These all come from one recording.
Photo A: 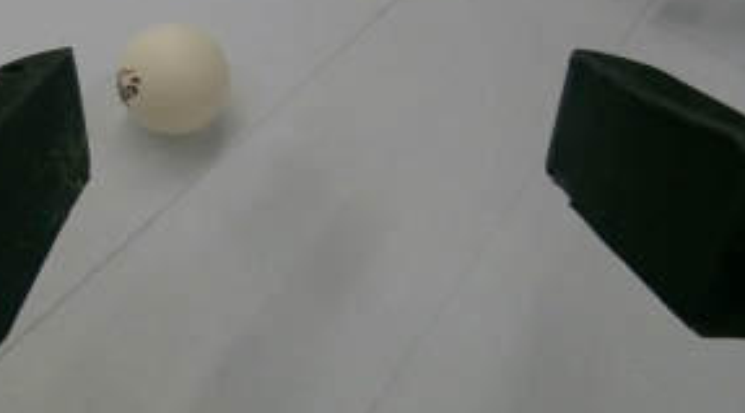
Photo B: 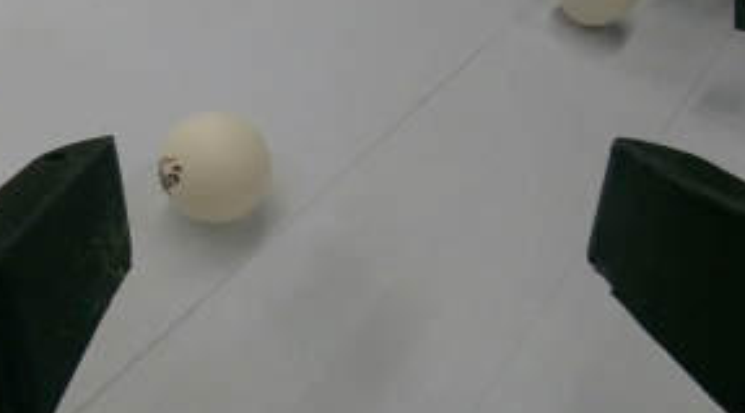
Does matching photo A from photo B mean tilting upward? No.
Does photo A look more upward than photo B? No.
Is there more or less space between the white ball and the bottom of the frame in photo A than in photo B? More.
